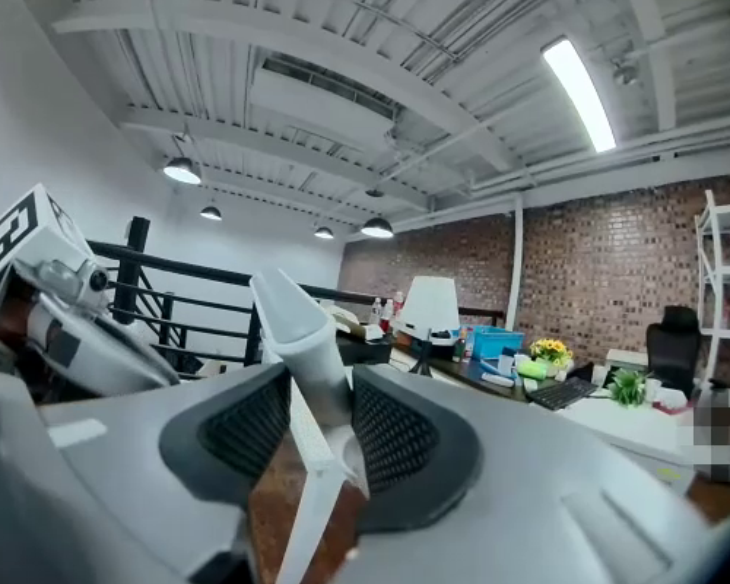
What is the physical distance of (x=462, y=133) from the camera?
1777 millimetres

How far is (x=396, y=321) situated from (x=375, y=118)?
6.288 feet

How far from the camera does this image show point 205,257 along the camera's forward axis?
14.045 feet

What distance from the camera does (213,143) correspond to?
2730 millimetres

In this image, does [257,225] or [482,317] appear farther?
[257,225]

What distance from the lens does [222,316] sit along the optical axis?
15.444ft

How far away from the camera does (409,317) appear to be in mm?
790

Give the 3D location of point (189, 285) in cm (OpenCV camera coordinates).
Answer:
(-393.9, -2.2, 405.1)

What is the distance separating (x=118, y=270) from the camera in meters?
1.372

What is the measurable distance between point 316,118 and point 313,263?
13.102 ft

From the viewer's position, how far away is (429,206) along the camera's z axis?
4.210 m

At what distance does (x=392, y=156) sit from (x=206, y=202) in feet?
14.374

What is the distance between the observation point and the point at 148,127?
64.37 inches

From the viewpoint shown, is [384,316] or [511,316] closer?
[384,316]

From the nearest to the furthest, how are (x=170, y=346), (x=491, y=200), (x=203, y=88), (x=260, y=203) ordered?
(x=170, y=346), (x=203, y=88), (x=491, y=200), (x=260, y=203)

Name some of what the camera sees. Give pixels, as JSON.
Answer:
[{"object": "dustpan", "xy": [300, 335]}]

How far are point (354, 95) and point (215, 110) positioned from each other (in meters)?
2.021

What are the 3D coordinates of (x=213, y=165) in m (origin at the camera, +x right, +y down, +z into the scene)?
(-3.211, -2.675, 3.546)
